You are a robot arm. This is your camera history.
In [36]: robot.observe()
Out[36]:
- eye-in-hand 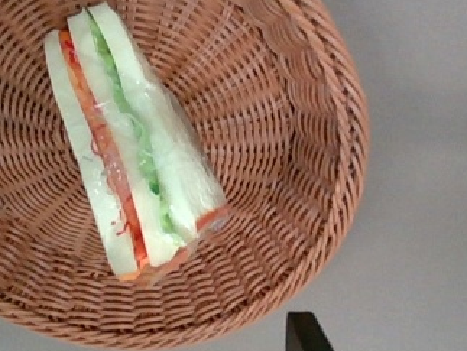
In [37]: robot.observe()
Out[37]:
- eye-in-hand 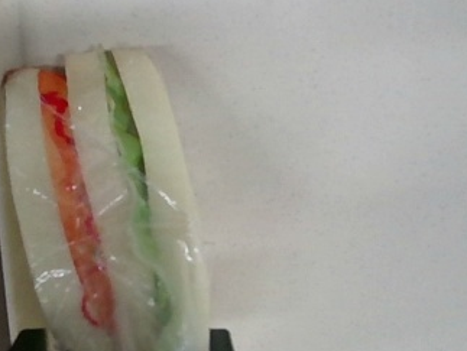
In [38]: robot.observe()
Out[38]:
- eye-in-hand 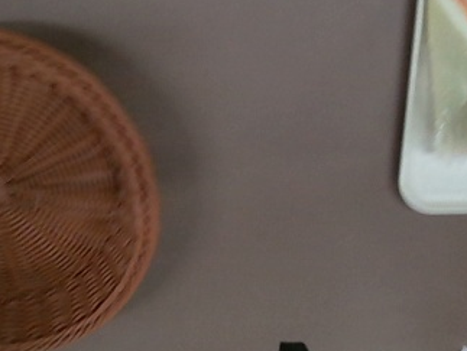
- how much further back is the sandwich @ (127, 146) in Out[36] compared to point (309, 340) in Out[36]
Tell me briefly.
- 131 millimeters more distance.
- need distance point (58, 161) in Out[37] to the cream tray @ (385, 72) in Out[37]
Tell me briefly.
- Estimated: 123 millimeters.
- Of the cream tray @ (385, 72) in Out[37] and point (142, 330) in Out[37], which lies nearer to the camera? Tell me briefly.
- Point (142, 330) in Out[37] is closer to the camera.
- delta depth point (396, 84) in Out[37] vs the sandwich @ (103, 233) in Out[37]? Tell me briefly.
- Roughly 72 millimeters farther from the camera.
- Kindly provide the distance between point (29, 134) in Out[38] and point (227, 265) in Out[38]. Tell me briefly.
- About 217 millimeters, straight-line.
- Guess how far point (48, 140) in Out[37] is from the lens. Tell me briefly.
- About 141 millimeters.
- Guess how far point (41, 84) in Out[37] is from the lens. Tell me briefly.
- It's roughly 148 millimeters from the lens.
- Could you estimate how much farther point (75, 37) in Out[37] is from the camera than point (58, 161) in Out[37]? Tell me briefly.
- Point (75, 37) in Out[37] sits 42 millimeters further back.
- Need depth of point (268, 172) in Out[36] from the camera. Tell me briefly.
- Around 373 millimeters.
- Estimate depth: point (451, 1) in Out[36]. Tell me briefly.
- Its depth is about 331 millimeters.
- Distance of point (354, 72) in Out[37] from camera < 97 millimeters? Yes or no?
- no
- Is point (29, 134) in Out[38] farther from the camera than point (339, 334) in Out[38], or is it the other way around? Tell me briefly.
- Point (339, 334) in Out[38].
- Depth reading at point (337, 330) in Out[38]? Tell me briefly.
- About 571 millimeters.
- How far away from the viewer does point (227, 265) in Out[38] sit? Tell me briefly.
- Close to 537 millimeters.
